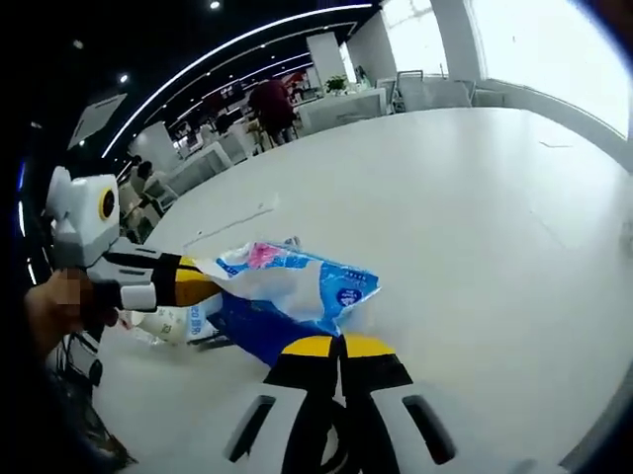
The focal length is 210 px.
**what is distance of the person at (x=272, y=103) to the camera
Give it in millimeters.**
2011 millimeters

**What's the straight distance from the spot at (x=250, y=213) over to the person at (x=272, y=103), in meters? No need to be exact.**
2.26 meters

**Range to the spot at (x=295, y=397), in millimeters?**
58 millimeters

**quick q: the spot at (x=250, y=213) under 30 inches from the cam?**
yes

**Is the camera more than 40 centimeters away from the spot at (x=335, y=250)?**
no

